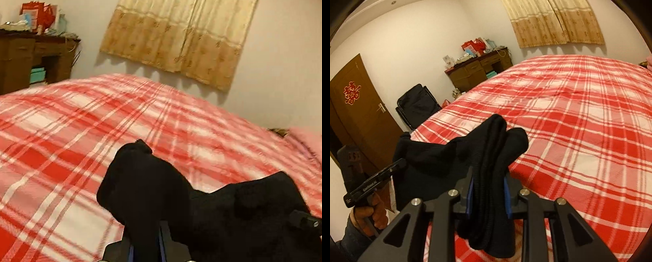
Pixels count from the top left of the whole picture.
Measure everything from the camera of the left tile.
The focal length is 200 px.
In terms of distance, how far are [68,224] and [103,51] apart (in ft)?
7.66

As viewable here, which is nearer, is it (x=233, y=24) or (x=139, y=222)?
(x=139, y=222)

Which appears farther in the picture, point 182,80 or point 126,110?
point 182,80

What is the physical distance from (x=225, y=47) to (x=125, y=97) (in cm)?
184.8

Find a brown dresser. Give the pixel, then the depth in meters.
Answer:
(17, 59), 1.300 meters

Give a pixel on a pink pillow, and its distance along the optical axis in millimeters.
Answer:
(316, 151), 1118 millimeters

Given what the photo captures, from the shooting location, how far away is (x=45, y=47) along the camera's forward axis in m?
1.62

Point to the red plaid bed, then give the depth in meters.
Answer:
(10, 178), 0.167 meters

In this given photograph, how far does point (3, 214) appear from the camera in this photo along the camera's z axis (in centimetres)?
12.9

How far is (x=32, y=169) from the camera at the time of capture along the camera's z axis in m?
0.20

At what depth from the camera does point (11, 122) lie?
0.857 feet

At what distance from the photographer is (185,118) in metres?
0.71

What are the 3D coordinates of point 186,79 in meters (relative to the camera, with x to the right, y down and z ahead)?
(0.290, -0.596, 2.270)

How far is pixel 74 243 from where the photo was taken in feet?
0.47

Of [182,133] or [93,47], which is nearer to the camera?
[182,133]

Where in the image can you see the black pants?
(224,220)

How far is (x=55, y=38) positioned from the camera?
171.4 cm

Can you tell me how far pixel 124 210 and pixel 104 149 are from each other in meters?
0.22

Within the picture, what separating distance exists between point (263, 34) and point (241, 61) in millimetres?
462

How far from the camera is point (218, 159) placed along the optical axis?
1.515ft

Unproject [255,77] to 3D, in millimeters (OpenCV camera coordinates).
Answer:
(1091, -661, 2135)
